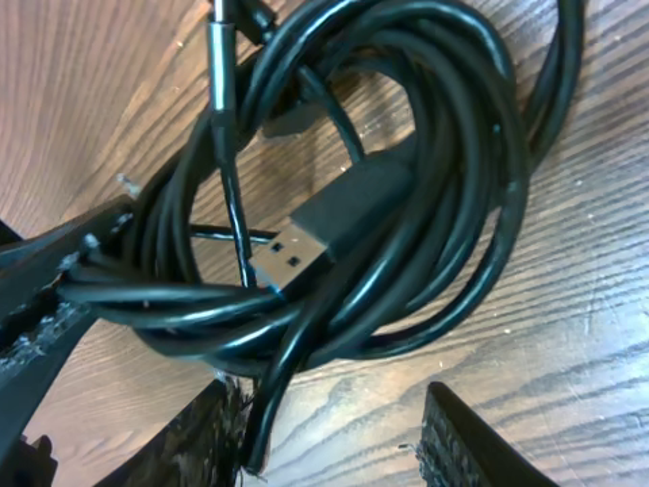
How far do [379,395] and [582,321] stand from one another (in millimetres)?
96

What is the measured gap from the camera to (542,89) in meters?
0.115

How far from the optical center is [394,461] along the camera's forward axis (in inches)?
8.33

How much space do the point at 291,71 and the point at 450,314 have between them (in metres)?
0.076

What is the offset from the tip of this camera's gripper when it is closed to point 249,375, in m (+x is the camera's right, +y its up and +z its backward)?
(-0.019, 0.006, 0.001)

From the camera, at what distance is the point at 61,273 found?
11.0 cm

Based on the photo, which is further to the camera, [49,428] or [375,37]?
[49,428]

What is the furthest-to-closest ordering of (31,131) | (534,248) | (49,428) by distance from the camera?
(49,428), (31,131), (534,248)

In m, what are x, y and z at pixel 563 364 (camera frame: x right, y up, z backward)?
(0.080, -0.041, -0.144)

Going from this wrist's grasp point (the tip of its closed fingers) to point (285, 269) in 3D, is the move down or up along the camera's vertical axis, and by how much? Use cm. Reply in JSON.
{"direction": "up", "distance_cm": 2.9}

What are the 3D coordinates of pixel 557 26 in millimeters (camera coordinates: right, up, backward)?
(60, 56, -109)

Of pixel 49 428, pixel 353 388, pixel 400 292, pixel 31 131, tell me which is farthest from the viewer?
pixel 49 428

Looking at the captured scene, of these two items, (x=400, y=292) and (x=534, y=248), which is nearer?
(x=400, y=292)

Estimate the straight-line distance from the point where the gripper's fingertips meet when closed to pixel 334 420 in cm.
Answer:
14.0

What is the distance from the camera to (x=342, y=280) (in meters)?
0.089

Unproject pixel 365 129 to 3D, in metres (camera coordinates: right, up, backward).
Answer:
(0.014, 0.039, -0.151)

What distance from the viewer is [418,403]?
0.187 m

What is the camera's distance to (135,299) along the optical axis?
0.326 feet

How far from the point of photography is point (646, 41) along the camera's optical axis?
10.1cm

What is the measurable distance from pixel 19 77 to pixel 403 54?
25.0cm

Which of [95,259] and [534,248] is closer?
[95,259]

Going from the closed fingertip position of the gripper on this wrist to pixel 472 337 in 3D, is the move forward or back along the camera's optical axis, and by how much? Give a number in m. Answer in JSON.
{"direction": "forward", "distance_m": 0.065}

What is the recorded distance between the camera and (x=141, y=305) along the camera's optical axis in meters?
0.100

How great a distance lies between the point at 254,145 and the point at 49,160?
17.3cm

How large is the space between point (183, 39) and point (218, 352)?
0.464 ft

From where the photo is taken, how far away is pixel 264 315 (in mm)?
92

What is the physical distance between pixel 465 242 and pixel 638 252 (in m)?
0.065
